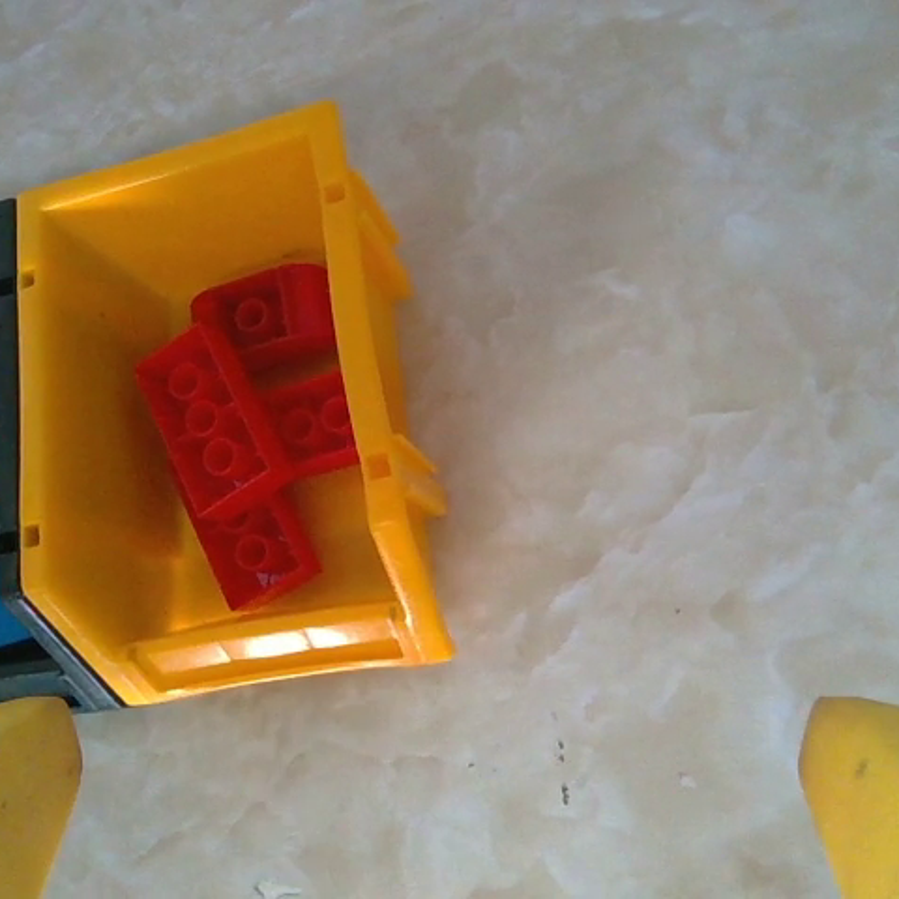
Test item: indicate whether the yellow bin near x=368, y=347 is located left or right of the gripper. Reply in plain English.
For the yellow bin near x=368, y=347, it's left.
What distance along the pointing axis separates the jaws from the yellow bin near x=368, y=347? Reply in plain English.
About 141 millimeters along the axis.
